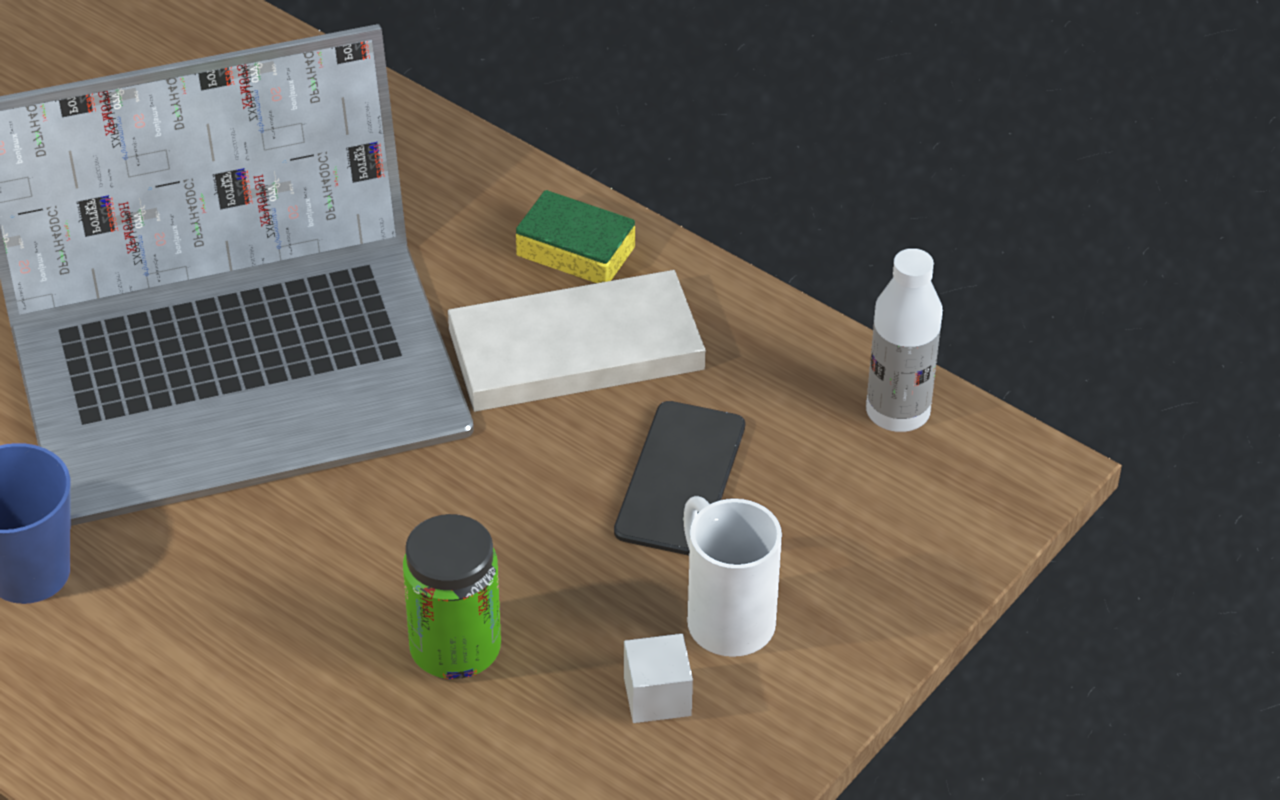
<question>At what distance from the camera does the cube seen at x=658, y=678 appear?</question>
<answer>6.9 feet.</answer>
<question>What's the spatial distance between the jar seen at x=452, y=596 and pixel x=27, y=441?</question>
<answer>1.4 feet.</answer>
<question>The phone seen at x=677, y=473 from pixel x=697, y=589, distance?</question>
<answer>0.6 feet.</answer>
